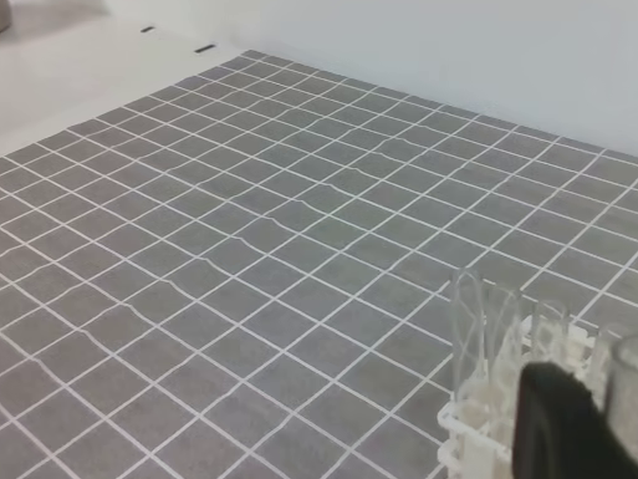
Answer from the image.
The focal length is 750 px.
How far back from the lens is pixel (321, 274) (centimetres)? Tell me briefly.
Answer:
Pixel (321, 274) sits about 59.6 cm away.
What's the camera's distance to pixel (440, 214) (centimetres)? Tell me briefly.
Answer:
Maybe 65.8 cm.
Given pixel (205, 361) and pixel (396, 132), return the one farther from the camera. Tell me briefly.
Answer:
It would be pixel (396, 132).
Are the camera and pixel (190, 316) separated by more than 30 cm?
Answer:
Yes.
